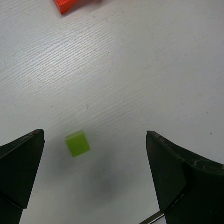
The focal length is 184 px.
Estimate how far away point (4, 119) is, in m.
0.241
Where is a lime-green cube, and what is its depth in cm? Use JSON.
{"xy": [77, 142], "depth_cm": 24.6}
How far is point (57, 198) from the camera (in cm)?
26.3
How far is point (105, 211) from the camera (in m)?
0.277
